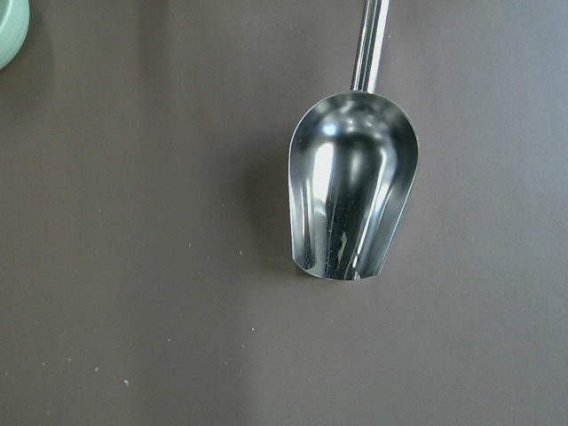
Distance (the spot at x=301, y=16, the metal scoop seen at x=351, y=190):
16.0cm
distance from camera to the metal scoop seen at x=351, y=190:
32.2cm
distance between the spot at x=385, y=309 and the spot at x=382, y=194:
9.5cm
